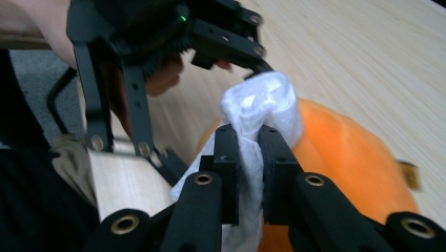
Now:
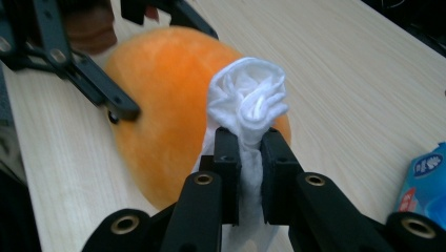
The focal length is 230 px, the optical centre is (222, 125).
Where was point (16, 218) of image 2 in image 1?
[83, 238]
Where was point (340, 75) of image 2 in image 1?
[424, 99]
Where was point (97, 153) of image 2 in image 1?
[162, 186]
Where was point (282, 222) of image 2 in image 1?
on the gripper
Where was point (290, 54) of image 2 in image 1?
[362, 74]
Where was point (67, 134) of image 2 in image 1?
[134, 164]
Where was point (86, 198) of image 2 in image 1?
hidden
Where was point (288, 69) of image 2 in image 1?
[361, 93]
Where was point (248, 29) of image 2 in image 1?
[312, 47]
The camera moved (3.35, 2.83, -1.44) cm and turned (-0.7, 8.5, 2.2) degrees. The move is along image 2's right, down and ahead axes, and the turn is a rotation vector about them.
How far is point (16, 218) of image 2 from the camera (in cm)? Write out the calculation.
In image 1: (83, 238)
Lens distortion: small
Without the rotation = (83, 238) rotated by (0.7, -8.5, -2.2) degrees = (38, 253)
Shift in y = 253 − 218 = 35 px
Pixels from centre = 253 − 125 = 128 px
Depth = (focal length × move down − pixels from centre × move ahead) / shift = (230 × 2.83 − 128 × (-1.44)) / 35 = (650.9 − (-184.32)) / 35 = 835.22 / 35 = 23.9 cm
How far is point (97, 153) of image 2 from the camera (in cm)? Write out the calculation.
In image 1: (162, 186)
Lens distortion: small
Without the rotation = (162, 186) rotated by (0.7, -8.5, -2.2) degrees = (127, 189)
Shift in y = 189 − 153 = 36 px
Pixels from centre = 189 − 125 = 64 px
Depth = (focal length × move down − pixels from centre × move ahead) / shift = (230 × 2.83 − 64 × (-1.44)) / 36 = (650.9 − (-92.16)) / 36 = 743.06 / 36 = 20.6 cm
